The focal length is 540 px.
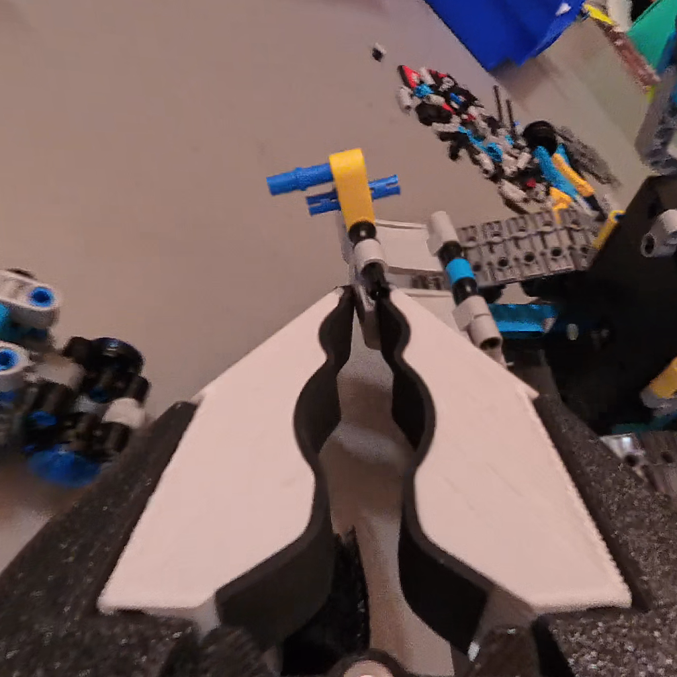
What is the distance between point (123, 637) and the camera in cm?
6.1

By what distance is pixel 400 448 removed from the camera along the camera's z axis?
0.754 feet

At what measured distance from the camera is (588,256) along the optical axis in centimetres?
19.7

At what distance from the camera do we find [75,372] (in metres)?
0.138

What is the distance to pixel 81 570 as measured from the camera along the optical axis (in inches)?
2.70

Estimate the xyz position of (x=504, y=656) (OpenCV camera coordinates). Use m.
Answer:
(0.018, 0.034, 0.056)

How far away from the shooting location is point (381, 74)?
15.56 inches

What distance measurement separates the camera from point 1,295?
0.403 ft

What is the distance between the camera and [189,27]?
11.41 inches

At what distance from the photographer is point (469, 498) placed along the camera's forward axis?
75 mm
